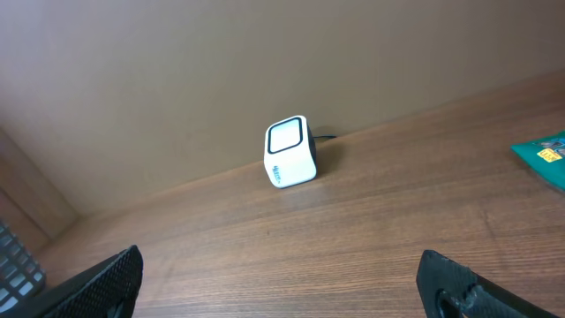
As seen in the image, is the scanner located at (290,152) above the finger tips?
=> Yes.
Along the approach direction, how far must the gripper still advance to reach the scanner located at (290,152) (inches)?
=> 15.6 inches.
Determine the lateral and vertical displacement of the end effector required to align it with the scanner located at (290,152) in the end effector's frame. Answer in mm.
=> 15 millimeters to the right / 130 millimeters down.
